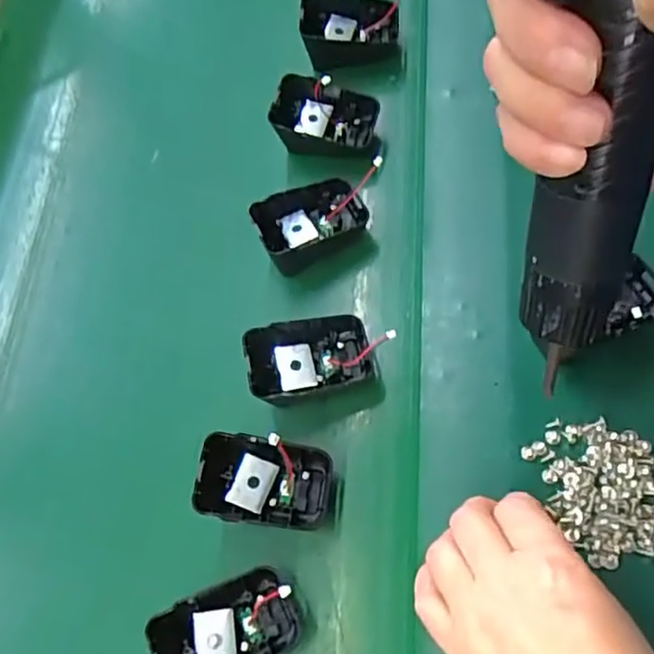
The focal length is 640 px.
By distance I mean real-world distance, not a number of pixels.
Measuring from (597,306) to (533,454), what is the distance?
127 mm

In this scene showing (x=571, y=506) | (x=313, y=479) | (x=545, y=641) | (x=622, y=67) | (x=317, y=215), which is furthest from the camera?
(x=317, y=215)

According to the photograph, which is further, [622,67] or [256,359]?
[256,359]

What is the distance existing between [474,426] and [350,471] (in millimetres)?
73

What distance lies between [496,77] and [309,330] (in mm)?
203

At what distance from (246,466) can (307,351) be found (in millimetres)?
74

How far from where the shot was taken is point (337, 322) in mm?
376

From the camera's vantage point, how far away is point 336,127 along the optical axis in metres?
0.43

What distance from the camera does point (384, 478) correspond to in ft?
1.16

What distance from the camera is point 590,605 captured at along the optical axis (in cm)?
24.0

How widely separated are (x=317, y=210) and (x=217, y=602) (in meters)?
0.24

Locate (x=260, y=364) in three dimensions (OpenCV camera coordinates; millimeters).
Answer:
(-37, 21, 355)

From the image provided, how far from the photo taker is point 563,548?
0.26 meters

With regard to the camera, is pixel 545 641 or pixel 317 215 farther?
pixel 317 215

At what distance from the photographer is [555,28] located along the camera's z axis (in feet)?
0.54

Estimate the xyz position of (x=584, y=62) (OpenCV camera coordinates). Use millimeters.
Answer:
(66, -68, 163)

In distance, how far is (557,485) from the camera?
32.2cm

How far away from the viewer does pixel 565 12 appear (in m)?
0.16

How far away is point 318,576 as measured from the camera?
34.2cm

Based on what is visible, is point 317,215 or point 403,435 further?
point 317,215

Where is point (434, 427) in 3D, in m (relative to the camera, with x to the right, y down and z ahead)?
(0.060, 0.056, 0.357)

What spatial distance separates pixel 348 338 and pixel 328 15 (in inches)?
9.30

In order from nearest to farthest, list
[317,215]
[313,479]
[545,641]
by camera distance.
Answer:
[545,641] → [313,479] → [317,215]
